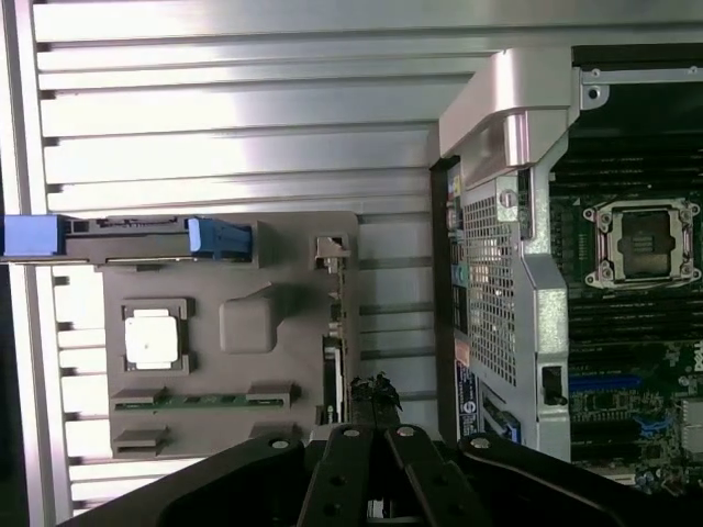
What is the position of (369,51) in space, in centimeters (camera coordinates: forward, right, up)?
(36.9, 1.6, 18.7)

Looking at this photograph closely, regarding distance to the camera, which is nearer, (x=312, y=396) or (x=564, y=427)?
(x=564, y=427)

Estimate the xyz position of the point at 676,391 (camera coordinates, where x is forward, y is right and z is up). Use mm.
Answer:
(372, 283, -107)

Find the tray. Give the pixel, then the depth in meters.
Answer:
(236, 318), 0.231 meters

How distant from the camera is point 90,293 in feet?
1.223

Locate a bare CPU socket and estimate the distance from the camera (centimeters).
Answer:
(643, 245), 36.4 centimeters

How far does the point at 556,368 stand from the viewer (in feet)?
0.704

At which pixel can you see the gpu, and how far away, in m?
(330, 379), 0.299 m

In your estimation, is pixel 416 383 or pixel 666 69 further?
pixel 416 383

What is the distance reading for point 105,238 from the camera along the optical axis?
0.219m

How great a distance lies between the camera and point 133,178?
1.217 ft

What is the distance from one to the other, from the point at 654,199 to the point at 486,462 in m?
0.366

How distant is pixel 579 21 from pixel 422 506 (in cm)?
42.8

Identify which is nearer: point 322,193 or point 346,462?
point 346,462

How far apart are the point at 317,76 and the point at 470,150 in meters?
0.152

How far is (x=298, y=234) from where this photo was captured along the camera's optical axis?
0.371 meters

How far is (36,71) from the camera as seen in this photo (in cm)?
36.7

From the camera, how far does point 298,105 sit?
0.371m

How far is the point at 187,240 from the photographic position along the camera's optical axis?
0.220 m

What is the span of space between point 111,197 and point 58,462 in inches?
9.42
